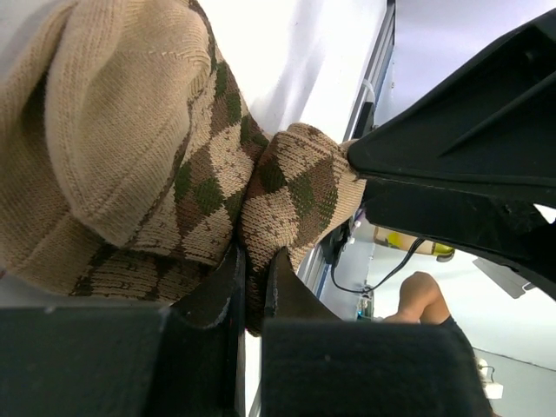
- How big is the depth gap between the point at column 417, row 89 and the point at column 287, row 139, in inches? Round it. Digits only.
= 19
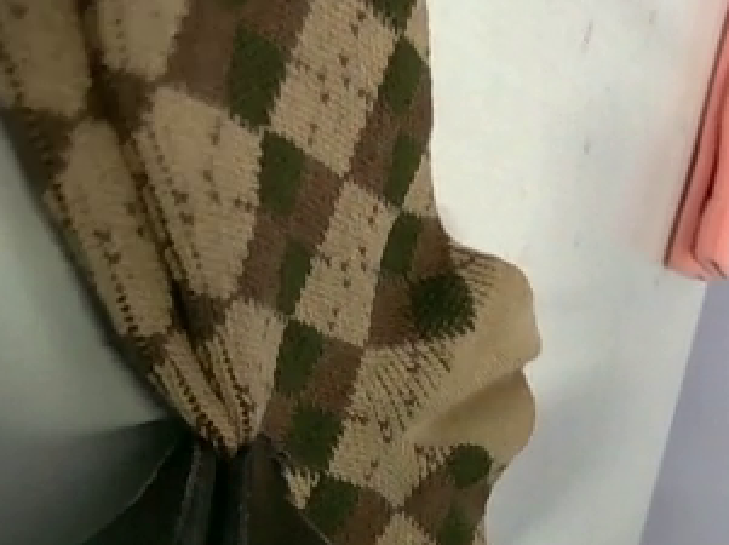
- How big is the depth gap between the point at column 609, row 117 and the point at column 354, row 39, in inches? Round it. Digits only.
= 6
